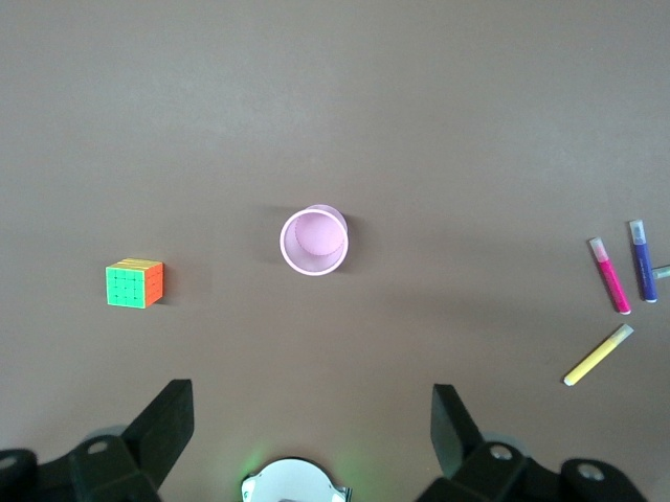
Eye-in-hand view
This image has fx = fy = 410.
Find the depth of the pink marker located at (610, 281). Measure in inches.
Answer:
About 24.1 inches.
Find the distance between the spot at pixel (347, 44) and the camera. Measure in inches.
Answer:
About 22.5 inches.
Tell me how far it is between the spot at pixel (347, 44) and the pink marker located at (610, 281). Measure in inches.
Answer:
About 20.8 inches.
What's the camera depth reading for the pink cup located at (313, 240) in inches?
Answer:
About 24.6 inches.
